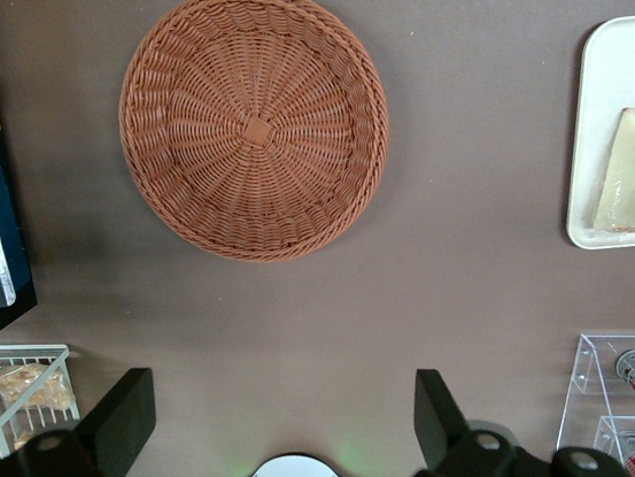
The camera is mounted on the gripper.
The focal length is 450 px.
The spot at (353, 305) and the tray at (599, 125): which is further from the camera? the spot at (353, 305)
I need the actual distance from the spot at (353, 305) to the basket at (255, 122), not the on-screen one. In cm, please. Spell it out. twenty-seven centimetres
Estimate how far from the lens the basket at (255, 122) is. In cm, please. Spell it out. fifty-two centimetres
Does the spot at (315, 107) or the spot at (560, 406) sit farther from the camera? the spot at (560, 406)
